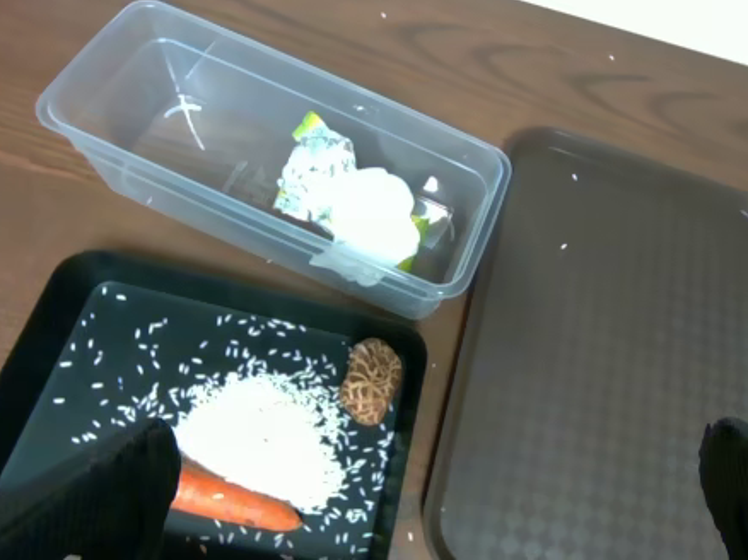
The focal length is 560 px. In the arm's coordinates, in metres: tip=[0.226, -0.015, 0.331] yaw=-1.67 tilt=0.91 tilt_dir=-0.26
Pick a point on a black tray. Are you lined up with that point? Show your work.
Black tray: at (16, 424)
Going straight down, the gripper lands at: (341, 496)
Gap right in the image: about -0.221 m
Gap up in the image: about 0.039 m
Image right, in the arm's axes = (cos(yaw), sin(yaw)) = (cos(-1.67), sin(-1.67)) = (-0.099, -0.995)
Image up, in the arm's axes = (-sin(yaw), cos(yaw)) = (0.995, -0.099)
Move = gap right * image right + gap up * image up = -0.221 * (-0.099, -0.995) + 0.039 * (0.995, -0.099) = (0.061, 0.216) m
New position = tip + move = (0.226, -0.015) + (0.061, 0.216) = (0.287, 0.201) m
Distance to move = sqrt(0.061^2 + 0.216^2) = 0.224 m
Lined up (within 0.02 m)? 0.224 >= 0.02, so no
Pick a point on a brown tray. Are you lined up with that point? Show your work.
Brown tray: at (627, 345)
Going straight down, the gripper lands at: (341, 496)
Gap right in the image: about 0.238 m
Gap up in the image: about 0.125 m
Image right, in the arm's axes = (cos(yaw), sin(yaw)) = (cos(-1.67), sin(-1.67)) = (-0.099, -0.995)
Image up, in the arm's axes = (-sin(yaw), cos(yaw)) = (0.995, -0.099)
Move = gap right * image right + gap up * image up = 0.238 * (-0.099, -0.995) + 0.125 * (0.995, -0.099) = (0.101, -0.249) m
New position = tip + move = (0.226, -0.015) + (0.101, -0.249) = (0.327, -0.264) m
Distance to move = sqrt(0.101^2 + (-0.249)^2) = 0.269 m
Lined up (within 0.02 m)? 0.269 >= 0.02, so no
